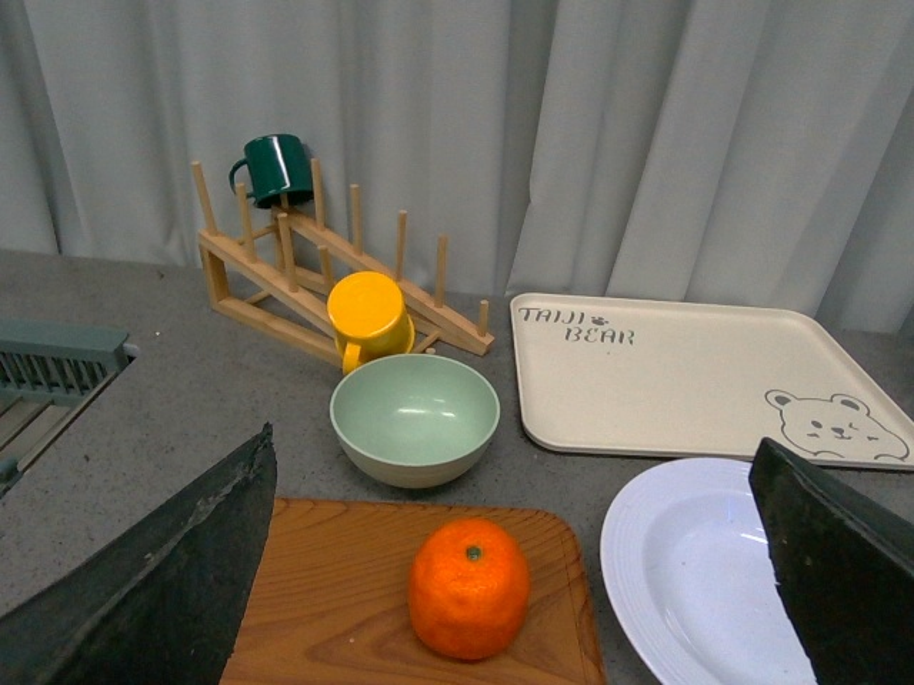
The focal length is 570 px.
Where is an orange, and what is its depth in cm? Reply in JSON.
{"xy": [469, 590], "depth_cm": 30.6}
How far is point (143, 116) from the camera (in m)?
0.673
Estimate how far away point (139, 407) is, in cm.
53.2
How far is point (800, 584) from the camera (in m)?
0.086
